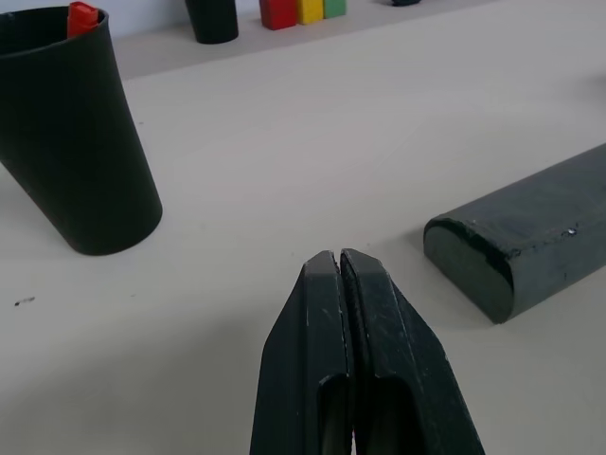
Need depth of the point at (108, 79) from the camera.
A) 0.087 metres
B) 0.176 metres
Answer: B)
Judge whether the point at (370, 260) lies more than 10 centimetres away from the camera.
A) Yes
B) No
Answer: B)
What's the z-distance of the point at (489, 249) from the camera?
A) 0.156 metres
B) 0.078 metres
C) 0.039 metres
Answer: A)
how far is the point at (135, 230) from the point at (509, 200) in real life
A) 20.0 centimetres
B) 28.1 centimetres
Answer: A)
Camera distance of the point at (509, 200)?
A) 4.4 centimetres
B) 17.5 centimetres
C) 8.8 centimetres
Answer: B)
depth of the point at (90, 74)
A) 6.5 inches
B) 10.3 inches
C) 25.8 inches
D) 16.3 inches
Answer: A)
